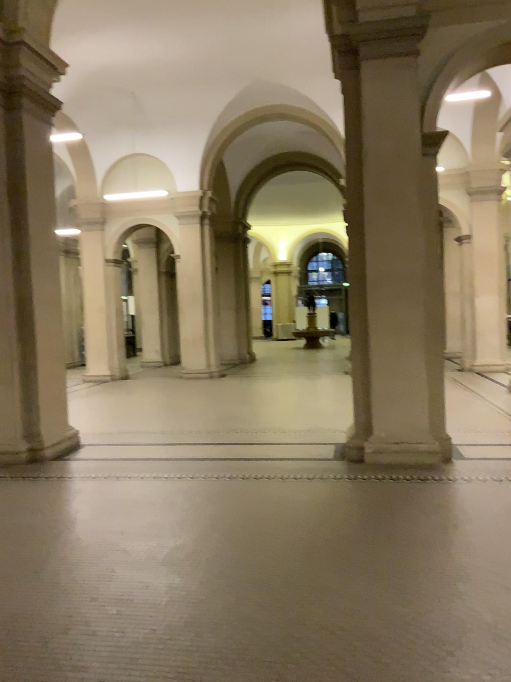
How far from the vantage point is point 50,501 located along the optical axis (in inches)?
185

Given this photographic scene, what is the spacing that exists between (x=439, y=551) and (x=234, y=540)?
1303 millimetres

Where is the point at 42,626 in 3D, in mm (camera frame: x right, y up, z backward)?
(-1046, -1443, -2801)

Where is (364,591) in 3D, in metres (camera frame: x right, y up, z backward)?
(0.59, -1.38, -3.03)

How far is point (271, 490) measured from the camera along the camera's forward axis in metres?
4.82

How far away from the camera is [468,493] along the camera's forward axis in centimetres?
461

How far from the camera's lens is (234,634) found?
105 inches

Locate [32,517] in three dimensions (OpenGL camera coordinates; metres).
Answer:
(-1.71, -1.41, -4.36)

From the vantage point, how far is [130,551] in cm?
365

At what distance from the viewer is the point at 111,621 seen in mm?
2822

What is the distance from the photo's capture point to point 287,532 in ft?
12.7

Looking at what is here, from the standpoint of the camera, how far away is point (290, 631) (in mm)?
2674

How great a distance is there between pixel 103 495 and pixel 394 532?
2402 millimetres

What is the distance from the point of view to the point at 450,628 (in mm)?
2654
